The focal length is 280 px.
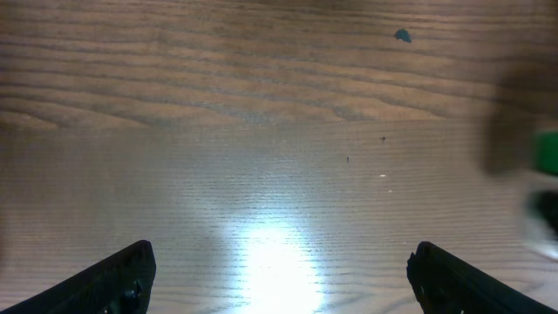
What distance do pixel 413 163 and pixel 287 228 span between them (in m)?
0.136

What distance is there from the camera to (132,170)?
255mm

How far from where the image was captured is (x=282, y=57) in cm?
24.3

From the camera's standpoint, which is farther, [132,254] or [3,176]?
[3,176]

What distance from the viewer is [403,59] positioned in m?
0.250

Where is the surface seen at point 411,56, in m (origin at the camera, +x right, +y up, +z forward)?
(0.116, 0.089, 0.249)

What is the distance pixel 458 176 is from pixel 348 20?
0.182 m

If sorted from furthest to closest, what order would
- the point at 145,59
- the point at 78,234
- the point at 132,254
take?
the point at 78,234, the point at 145,59, the point at 132,254

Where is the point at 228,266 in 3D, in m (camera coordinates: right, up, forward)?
(-0.051, -0.108, 0.279)

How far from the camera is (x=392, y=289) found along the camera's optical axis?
296 mm

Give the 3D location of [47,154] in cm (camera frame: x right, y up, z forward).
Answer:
(-20.6, 0.2, 24.7)

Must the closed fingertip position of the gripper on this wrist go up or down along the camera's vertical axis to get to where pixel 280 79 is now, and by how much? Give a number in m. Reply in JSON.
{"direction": "up", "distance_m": 0.101}

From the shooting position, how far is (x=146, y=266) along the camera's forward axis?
9.2 cm

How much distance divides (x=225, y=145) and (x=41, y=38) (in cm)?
17.1

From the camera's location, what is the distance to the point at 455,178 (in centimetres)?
27.5

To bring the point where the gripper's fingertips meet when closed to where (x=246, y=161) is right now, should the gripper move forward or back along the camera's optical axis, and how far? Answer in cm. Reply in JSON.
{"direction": "forward", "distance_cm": 16.4}

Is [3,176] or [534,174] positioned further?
[534,174]

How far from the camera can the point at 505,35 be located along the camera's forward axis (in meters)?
0.251

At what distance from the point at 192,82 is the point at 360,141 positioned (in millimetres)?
159

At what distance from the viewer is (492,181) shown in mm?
278

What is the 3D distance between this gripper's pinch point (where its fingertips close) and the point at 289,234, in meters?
0.185

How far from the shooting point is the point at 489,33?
250mm

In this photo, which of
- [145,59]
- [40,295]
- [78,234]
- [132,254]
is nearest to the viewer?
[40,295]

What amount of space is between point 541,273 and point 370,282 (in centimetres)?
18.8

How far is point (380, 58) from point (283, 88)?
3.52 inches

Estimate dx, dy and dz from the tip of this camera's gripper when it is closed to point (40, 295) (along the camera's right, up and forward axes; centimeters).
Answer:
(-5.1, 0.4, -3.4)

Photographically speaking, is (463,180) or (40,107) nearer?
(40,107)
